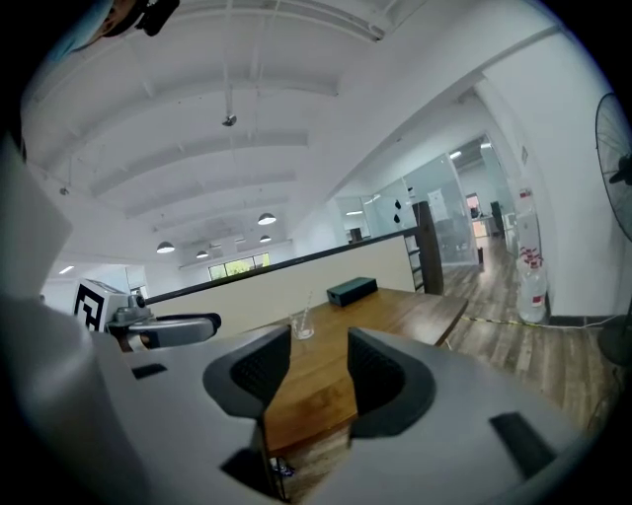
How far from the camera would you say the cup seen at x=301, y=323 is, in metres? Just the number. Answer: 0.49
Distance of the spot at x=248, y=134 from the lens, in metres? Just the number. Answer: 2.38
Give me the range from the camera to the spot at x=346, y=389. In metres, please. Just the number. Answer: 0.25
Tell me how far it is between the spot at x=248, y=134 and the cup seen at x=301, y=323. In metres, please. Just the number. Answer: 3.51
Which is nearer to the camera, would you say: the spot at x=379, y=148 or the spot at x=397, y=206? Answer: spot at x=379, y=148
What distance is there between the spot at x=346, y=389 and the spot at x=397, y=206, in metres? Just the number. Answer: 4.31
